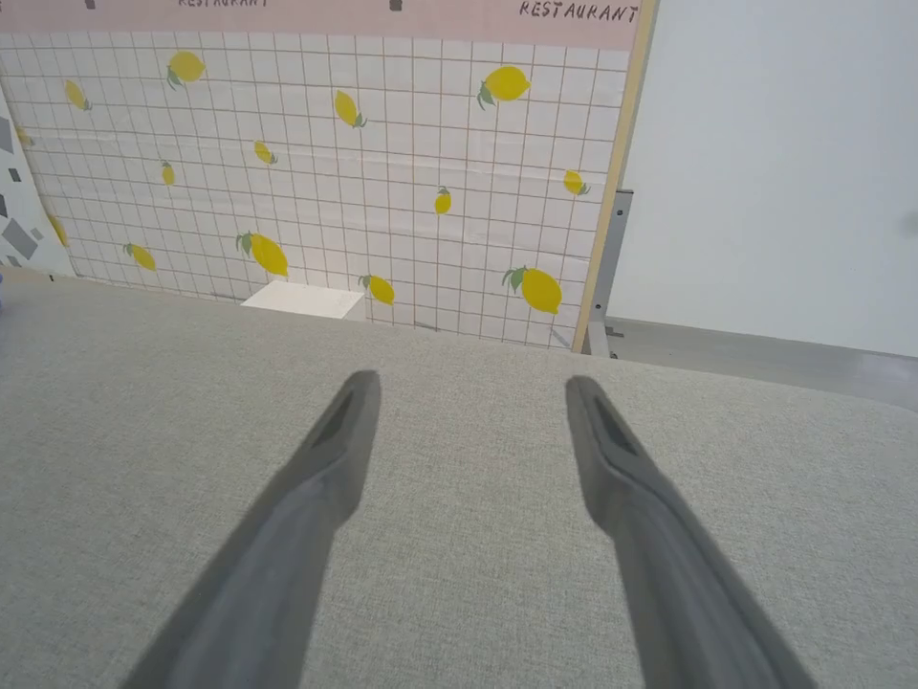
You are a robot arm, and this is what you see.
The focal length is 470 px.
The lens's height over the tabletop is 23 centimeters.
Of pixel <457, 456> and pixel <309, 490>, pixel <309, 490> is higher.
